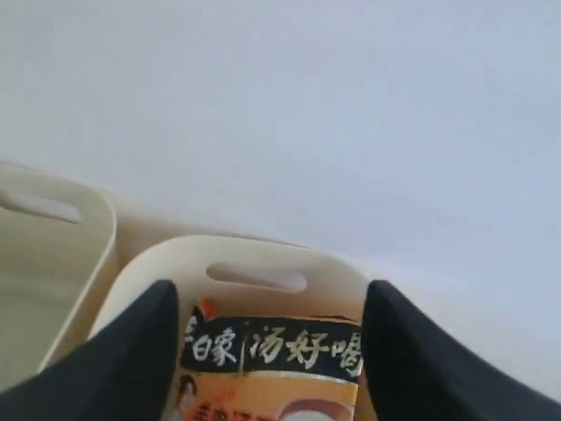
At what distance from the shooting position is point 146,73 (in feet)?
0.79

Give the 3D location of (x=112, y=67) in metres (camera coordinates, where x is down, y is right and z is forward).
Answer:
(-0.078, -0.091, 0.246)

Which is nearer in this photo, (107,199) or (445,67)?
(445,67)

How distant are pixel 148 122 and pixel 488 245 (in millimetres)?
211

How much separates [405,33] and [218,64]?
90 millimetres

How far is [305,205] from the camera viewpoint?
286mm

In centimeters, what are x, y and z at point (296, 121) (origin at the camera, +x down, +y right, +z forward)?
(-4.7, 0.8, 23.7)

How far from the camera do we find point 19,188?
1.171 ft

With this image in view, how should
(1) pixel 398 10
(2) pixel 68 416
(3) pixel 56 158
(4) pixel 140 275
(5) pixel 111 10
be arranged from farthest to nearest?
1. (3) pixel 56 158
2. (4) pixel 140 275
3. (5) pixel 111 10
4. (1) pixel 398 10
5. (2) pixel 68 416

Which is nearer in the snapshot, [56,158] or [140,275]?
[140,275]

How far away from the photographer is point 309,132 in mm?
240

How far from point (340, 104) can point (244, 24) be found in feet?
0.19

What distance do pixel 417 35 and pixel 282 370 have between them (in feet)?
0.73

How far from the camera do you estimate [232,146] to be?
0.868 feet

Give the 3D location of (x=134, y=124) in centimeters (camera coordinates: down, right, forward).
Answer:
(-5.3, -8.9, 27.6)

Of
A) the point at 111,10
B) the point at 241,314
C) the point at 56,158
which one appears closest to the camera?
the point at 111,10

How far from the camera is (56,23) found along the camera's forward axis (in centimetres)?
23.4

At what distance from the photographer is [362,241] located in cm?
29.5

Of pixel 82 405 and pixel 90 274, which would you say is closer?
pixel 82 405

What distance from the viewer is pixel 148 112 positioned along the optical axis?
264 mm

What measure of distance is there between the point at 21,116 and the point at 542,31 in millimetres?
298

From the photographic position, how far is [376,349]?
101mm

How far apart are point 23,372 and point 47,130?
201 mm
